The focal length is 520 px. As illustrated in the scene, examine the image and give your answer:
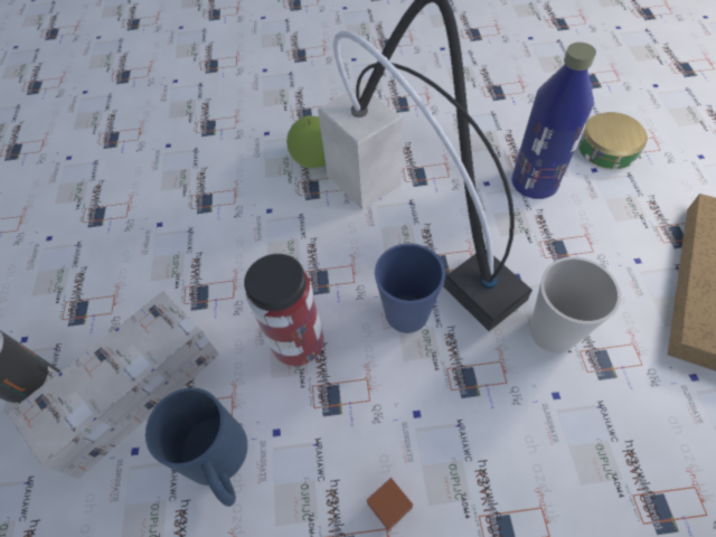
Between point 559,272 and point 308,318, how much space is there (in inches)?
10.71

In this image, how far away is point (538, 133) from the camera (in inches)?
24.49

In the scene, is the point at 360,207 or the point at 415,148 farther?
the point at 415,148

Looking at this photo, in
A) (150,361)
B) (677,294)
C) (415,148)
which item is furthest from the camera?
(415,148)

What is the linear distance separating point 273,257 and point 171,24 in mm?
703

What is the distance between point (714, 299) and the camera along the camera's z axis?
1.900ft

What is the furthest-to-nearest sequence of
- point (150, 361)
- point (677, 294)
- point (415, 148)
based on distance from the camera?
1. point (415, 148)
2. point (677, 294)
3. point (150, 361)

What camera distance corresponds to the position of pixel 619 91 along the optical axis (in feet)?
2.661

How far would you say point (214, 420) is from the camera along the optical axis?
0.567 m

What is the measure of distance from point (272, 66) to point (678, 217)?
66.6cm

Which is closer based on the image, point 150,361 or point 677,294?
point 150,361

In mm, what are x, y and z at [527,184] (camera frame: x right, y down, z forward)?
(226, -113, 692)

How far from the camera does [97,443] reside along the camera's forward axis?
1.751 ft

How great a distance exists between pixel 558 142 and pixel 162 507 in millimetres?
595

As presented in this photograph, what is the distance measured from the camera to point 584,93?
0.574 m

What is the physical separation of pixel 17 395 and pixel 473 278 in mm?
504

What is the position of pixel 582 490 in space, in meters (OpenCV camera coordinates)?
(0.222, 0.220, 0.514)

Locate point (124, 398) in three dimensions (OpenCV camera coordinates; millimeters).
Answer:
(-235, 131, 523)

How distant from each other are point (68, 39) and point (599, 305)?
3.300 feet

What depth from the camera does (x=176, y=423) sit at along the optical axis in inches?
20.74

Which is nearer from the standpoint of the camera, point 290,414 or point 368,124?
point 290,414

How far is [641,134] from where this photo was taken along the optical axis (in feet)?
2.339

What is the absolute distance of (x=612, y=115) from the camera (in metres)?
0.735
